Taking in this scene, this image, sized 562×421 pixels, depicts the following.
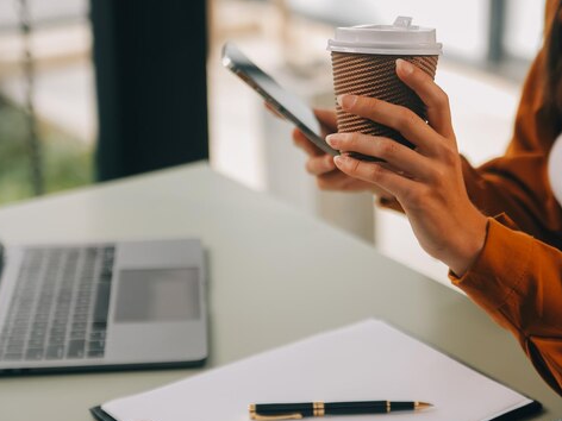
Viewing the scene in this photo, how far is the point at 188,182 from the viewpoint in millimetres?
1565

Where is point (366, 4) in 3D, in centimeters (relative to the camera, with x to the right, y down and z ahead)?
(45, -109, 489)

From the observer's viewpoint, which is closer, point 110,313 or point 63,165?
point 110,313

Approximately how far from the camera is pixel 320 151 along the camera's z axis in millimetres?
1147

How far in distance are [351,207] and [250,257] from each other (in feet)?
4.20

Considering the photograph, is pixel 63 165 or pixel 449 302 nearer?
pixel 449 302

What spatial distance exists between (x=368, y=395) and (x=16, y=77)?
6.91 feet

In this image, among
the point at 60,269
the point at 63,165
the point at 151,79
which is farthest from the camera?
the point at 63,165

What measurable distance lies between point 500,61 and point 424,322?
11.7 ft

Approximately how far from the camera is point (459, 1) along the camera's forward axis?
440cm

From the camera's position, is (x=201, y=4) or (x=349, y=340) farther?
(x=201, y=4)

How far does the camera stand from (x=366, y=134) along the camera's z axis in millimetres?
764

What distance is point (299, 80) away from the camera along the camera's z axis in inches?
115

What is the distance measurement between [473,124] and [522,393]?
9.46 feet

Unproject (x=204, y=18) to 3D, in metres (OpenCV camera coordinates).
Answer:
(-0.18, -0.46, 2.20)

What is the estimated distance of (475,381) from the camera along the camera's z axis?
943 mm

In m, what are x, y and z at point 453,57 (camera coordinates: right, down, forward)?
(0.85, -0.76, 4.59)

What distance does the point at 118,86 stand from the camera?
2160mm

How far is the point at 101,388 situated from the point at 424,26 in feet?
1.65

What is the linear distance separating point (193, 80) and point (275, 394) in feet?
4.62

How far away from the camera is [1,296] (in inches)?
45.0

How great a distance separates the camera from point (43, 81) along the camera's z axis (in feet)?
11.0

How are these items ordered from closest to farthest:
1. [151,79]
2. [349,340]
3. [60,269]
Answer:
1. [349,340]
2. [60,269]
3. [151,79]
